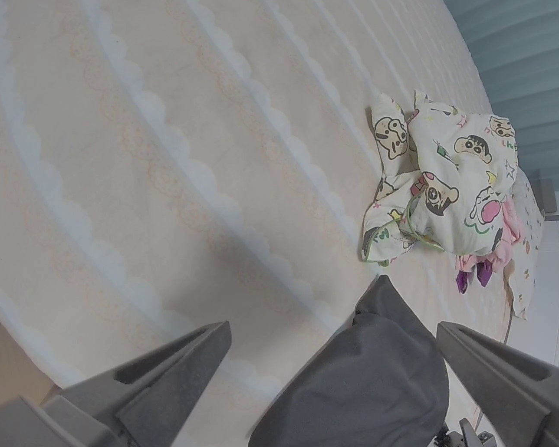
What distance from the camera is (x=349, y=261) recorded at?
0.20 m

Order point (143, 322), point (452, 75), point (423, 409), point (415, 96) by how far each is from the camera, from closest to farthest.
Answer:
point (143, 322) < point (423, 409) < point (415, 96) < point (452, 75)

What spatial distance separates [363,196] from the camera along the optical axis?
0.694ft

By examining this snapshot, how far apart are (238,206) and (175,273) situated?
59 mm

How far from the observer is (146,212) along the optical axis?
5.08 inches

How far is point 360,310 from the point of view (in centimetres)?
19.8

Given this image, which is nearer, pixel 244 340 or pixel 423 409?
pixel 244 340

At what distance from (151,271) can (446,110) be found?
0.36 m

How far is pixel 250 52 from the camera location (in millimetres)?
160

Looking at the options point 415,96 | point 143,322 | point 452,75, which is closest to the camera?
point 143,322

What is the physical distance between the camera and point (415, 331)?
207 millimetres

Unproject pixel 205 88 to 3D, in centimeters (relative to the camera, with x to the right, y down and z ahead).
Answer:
(-5.6, -9.4, 14.5)

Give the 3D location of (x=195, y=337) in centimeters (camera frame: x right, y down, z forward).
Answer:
(-3.4, 4.3, 8.1)

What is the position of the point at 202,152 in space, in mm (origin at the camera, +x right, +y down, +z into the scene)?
(-52, -46, 145)

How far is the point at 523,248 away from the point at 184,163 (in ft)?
3.19

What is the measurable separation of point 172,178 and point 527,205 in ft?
3.90

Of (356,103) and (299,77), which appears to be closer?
(299,77)

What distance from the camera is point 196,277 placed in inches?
5.55

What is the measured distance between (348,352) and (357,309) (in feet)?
0.14

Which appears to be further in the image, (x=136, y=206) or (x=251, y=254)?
(x=251, y=254)

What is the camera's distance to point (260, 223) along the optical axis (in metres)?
0.16

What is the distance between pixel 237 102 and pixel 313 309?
0.17 m

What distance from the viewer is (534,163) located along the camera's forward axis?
83.5 centimetres
